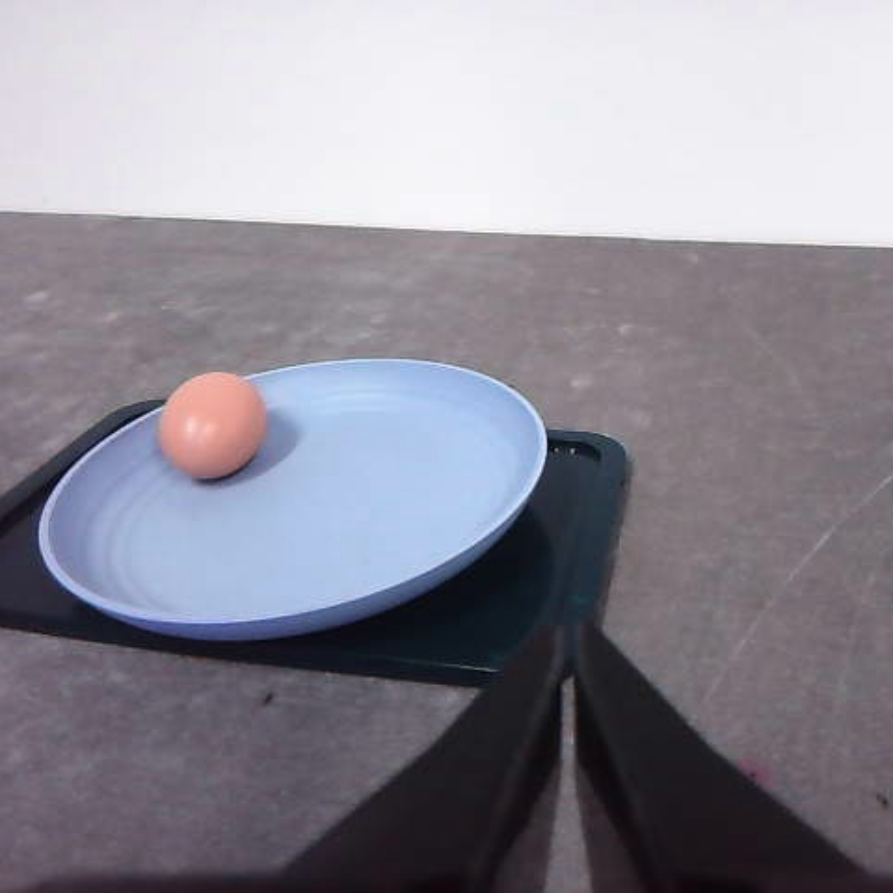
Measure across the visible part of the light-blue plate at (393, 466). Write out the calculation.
Actual span ≈ 18.9 cm
Edges: (44, 556), (545, 444)
Span in the image = √((545 − 44)² + (556 − 444)²) = 513 px
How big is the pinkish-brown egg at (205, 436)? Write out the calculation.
Actual span ≈ 4.8 cm
Edges: (187, 473), (235, 377)
Span in the image = √((235 − 187)² + (473 − 377)²) = 107 px
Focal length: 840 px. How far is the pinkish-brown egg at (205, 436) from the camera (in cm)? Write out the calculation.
Distance from the camera = focal length × actual span ÷ span in the image = 840 × 4.8 ÷ 107 = 37.7 cm
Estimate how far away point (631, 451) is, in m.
0.42
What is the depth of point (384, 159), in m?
0.72
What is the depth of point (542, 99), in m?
0.68
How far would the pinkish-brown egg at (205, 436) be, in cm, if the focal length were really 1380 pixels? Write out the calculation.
Distance from the camera = focal length × actual span ÷ span in the image = 1380 × 4.8 ÷ 107 = 61.9 cm
